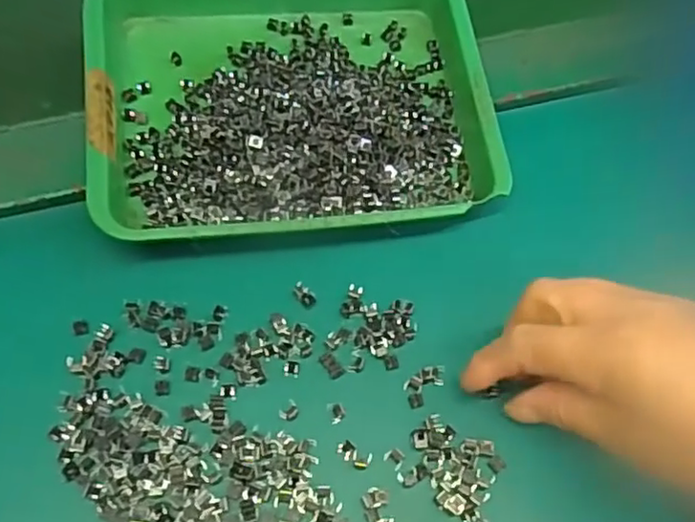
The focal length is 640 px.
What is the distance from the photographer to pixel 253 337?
30.8cm

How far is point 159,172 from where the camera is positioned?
0.343m

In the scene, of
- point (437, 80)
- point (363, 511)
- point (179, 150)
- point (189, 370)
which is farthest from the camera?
point (437, 80)

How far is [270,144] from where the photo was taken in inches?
13.67

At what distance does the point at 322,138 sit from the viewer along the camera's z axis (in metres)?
0.350

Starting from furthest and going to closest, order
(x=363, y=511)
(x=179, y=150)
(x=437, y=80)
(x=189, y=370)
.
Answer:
(x=437, y=80)
(x=179, y=150)
(x=189, y=370)
(x=363, y=511)

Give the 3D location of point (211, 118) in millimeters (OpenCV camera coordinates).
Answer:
(-74, -77, 356)

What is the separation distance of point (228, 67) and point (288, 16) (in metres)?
0.054

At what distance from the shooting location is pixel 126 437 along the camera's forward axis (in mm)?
276

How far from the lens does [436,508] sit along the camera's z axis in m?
0.272

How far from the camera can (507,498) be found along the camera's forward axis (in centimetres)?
27.4

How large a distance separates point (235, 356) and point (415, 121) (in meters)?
0.169

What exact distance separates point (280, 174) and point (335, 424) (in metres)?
0.133

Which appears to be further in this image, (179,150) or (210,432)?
(179,150)

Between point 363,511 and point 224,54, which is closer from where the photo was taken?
point 363,511

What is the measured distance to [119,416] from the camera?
11.17 inches

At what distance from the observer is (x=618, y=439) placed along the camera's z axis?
0.245 m

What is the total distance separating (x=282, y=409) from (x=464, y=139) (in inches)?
7.41

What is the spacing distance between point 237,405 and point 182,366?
3.3 cm

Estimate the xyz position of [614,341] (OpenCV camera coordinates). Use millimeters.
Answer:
(100, 30, 237)

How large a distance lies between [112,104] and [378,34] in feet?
0.534

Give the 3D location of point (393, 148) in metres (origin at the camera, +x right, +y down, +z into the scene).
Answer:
(0.025, -0.061, 0.357)

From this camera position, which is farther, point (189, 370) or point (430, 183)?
point (430, 183)
